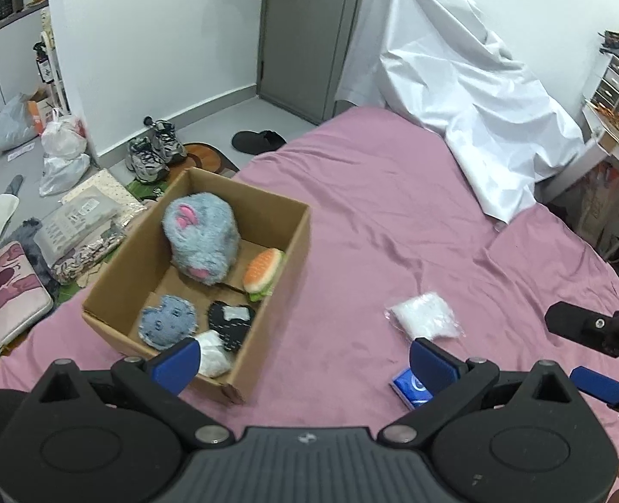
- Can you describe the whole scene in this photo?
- A black gripper with blue pads reaches over a surface covered with a pink cloth, where an open container holds several soft items and a couple of small packets lie nearby. Behind it are a large draped white sheet, a grey door and a floor with footwear. Bags and other household clutter fill the left side.
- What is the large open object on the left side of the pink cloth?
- A cardboard box
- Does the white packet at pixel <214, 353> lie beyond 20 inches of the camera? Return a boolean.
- false
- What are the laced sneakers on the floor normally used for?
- They are worn on the feet for walking or exercise.
